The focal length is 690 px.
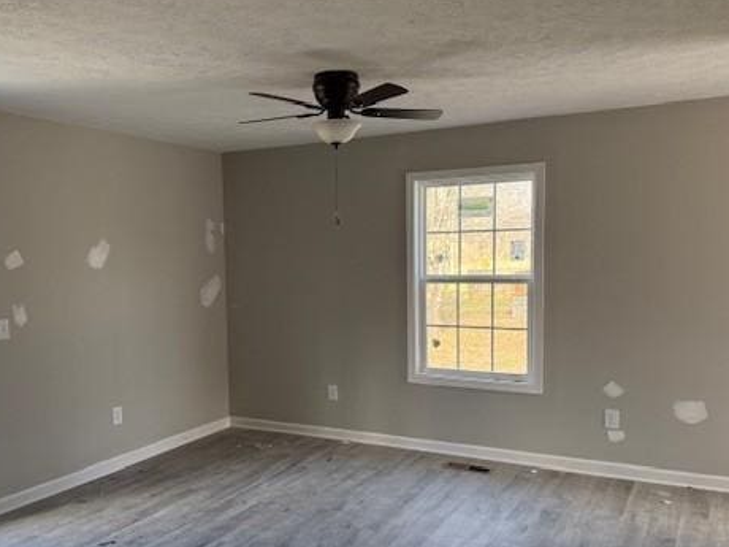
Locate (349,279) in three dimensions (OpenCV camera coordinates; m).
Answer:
(-0.12, 0.05, 5.50)

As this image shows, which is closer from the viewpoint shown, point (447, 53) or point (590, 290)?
point (447, 53)

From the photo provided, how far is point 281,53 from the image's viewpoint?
9.84 ft

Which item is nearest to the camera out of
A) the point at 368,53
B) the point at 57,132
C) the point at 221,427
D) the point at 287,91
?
the point at 368,53

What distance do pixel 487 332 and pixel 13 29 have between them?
362cm

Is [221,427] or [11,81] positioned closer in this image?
[11,81]

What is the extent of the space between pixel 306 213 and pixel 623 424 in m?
2.82

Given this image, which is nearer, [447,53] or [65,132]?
[447,53]

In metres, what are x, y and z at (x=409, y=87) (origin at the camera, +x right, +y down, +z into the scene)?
(0.24, -0.99, 3.78)

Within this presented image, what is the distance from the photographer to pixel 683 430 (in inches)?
177

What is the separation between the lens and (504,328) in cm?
502

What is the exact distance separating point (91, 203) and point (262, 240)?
1566 millimetres

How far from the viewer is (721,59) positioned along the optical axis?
136 inches

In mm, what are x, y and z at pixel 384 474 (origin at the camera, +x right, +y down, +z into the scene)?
(134, 1389, 4703)

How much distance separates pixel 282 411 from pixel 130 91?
3.12 metres

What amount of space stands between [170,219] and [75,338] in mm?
1279

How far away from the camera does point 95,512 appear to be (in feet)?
13.1

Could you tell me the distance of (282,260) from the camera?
575cm

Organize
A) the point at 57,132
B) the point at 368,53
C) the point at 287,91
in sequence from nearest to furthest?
1. the point at 368,53
2. the point at 287,91
3. the point at 57,132

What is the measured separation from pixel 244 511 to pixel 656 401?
2.72 metres

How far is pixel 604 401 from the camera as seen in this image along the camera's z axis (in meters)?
4.70

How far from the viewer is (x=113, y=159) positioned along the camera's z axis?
190 inches

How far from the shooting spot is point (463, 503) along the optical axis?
13.7 feet
